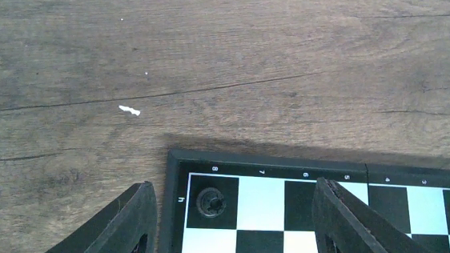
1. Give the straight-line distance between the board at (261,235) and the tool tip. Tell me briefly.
121 mm from the fingertips.
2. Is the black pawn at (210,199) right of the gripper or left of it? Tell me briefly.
Going by the photo, left.
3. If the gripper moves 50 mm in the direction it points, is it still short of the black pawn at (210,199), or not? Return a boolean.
True
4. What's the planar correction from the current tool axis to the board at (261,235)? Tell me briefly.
The gripper should go 17 mm right and 98 mm down.
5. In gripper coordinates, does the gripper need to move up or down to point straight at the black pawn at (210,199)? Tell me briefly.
Move down.
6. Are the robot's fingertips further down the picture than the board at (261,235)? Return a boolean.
False.
